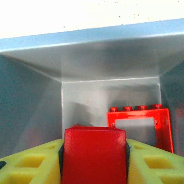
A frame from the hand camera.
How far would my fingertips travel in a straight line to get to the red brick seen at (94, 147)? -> 16 millimeters.
